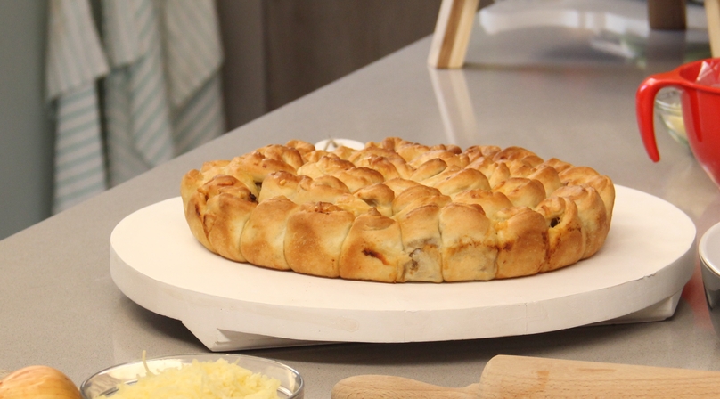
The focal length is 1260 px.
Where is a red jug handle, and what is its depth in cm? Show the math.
Location: (650, 107)
Endpoints: (650, 158), (659, 73)
Size in the image = √((659 - 650)² + (158 - 73)²) = 85 px
Physical size ≈ 7.0 cm
Depth = focal length × physical size / size in the image = 1260 × 7.0 / 85 = 103.8 cm
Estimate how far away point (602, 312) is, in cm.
80.7
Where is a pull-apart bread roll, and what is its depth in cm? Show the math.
Location: (397, 212)
Endpoints: (184, 205), (611, 215)
Size in the image = √((611 - 184)² + (215 - 205)²) = 427 px
Physical size ≈ 28.9 cm
Depth = focal length × physical size / size in the image = 1260 × 28.9 / 427 = 85.3 cm
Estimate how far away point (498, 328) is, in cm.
78.7
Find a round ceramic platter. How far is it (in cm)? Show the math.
Location: (405, 306)
Endpoints: (124, 293), (690, 275)
Size in the image = √((690 - 124)² + (293 - 275)²) = 566 px
Physical size ≈ 36.4 cm
Depth = focal length × physical size / size in the image = 1260 × 36.4 / 566 = 81.0 cm
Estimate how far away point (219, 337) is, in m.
0.804
